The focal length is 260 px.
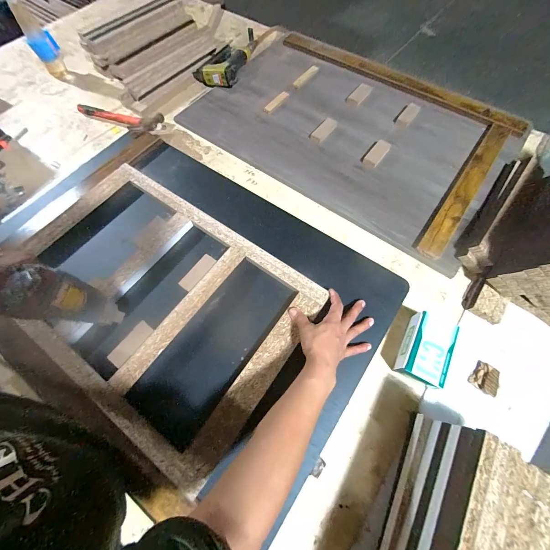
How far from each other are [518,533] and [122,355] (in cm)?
54.4

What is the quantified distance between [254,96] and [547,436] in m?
0.968

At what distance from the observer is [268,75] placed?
76.9cm

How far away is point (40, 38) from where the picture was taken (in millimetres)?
756

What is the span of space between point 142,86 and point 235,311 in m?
0.706

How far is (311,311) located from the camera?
460mm

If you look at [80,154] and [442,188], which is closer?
[442,188]

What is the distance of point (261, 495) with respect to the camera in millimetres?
251

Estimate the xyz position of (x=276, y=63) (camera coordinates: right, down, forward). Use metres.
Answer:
(0.005, -0.659, 0.801)

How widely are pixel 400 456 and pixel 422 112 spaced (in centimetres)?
80.9

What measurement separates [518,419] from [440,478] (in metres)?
0.211

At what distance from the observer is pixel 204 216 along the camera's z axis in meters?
0.546

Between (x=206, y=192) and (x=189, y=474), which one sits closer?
(x=189, y=474)

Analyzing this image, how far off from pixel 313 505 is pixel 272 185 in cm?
60.5

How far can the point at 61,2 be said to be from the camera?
1.550 metres

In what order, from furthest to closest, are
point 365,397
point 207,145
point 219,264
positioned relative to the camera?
1. point 207,145
2. point 219,264
3. point 365,397

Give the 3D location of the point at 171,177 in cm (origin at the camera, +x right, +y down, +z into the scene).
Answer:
(-24.9, -23.5, 61.6)

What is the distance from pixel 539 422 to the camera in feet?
1.352

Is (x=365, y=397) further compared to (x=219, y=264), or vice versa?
(x=219, y=264)

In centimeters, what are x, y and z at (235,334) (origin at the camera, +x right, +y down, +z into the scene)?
(-7.3, 10.9, 47.3)

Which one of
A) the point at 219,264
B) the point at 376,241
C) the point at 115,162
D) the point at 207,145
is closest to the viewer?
the point at 219,264

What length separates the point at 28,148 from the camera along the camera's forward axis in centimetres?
68.4

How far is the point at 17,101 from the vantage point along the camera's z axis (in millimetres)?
756
